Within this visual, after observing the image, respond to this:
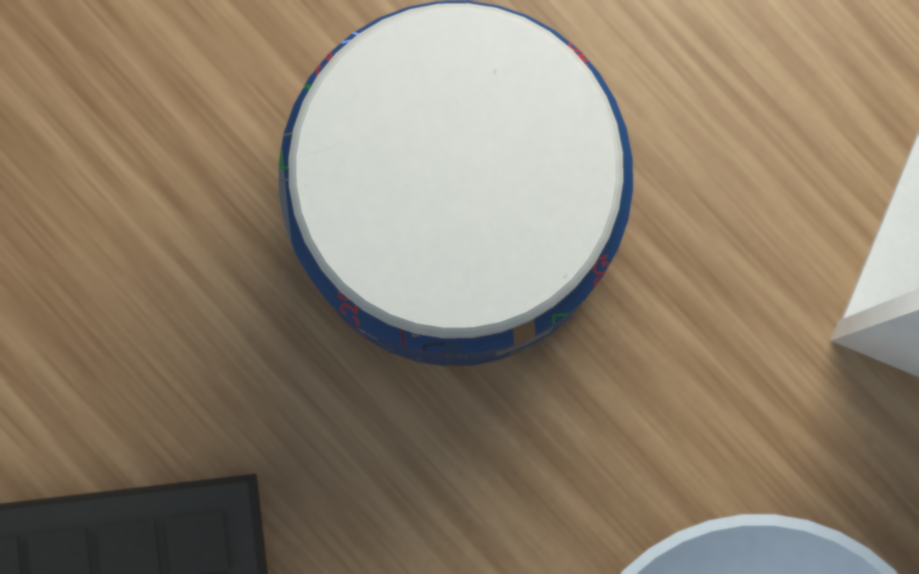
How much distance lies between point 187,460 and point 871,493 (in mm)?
192

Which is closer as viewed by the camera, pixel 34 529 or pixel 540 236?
pixel 540 236

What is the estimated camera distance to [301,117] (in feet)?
2.412

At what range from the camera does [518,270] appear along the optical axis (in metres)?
0.732

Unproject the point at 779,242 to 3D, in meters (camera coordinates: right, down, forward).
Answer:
(0.090, -0.013, 0.848)

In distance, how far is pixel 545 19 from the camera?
0.851 m

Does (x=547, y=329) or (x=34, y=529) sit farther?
(x=34, y=529)

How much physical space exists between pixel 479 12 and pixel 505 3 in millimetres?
117

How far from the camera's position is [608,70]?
0.850 m

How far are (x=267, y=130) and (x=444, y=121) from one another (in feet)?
0.412

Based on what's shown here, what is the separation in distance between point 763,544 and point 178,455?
0.165 metres

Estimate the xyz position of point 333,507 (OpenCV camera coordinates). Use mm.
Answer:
(-35, 62, 843)

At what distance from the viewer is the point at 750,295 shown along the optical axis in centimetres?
84.7

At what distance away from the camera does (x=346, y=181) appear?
733 millimetres

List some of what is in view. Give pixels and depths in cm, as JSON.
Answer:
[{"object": "jar", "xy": [455, 181], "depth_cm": 73.3}]

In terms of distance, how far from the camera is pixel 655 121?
0.850 metres

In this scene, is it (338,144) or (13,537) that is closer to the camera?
(338,144)

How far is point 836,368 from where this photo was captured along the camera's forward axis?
0.845 meters
